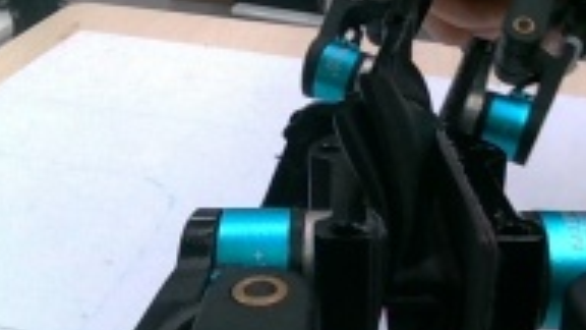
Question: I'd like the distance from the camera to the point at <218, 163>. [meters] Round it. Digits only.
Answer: 0.44

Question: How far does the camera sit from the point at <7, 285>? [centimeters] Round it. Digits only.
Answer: 35

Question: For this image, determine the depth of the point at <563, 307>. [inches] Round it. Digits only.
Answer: 3

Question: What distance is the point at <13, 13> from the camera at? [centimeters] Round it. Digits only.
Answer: 143

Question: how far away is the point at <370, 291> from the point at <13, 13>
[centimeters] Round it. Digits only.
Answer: 151

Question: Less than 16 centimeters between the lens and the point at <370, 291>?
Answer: yes

